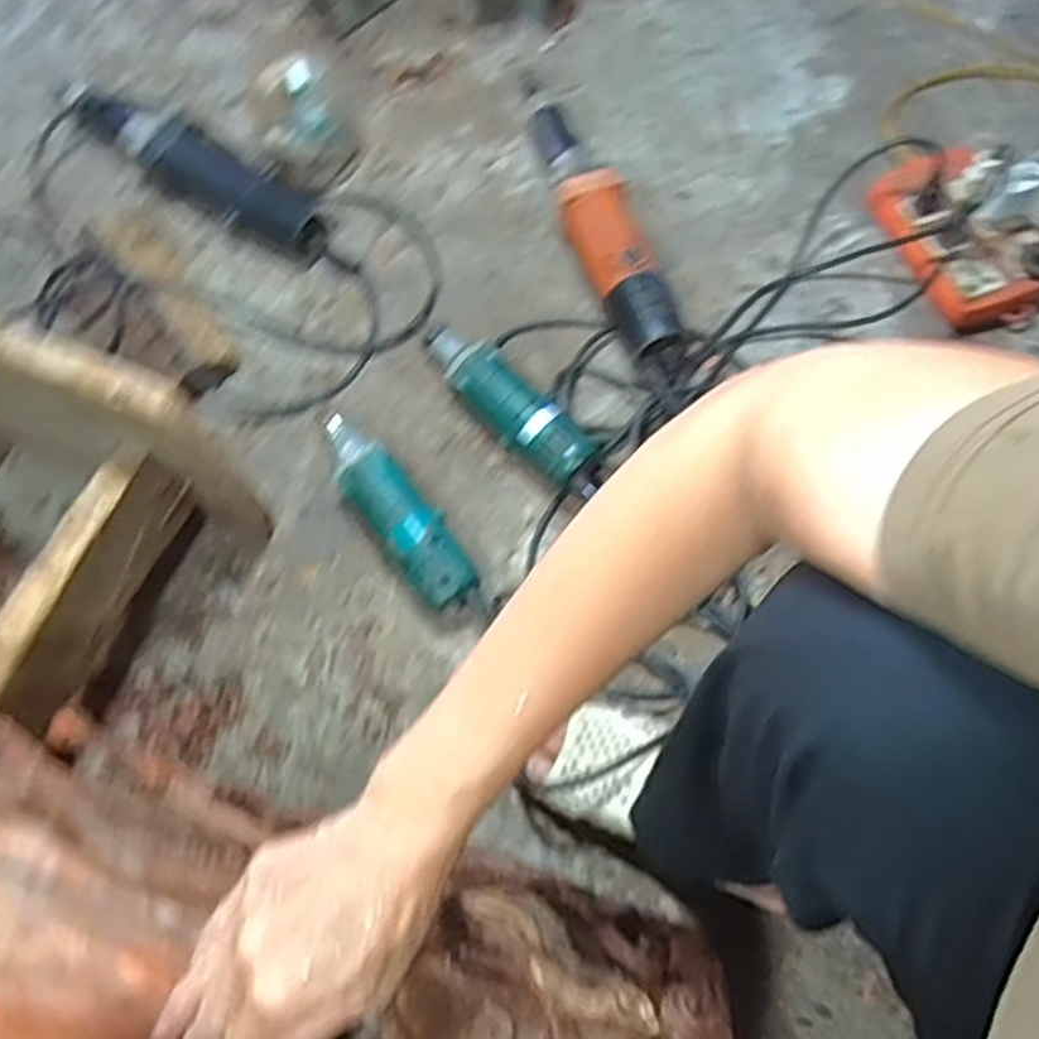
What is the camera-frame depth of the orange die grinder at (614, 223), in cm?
85.7
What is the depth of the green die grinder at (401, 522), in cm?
74.1
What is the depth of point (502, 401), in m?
0.75
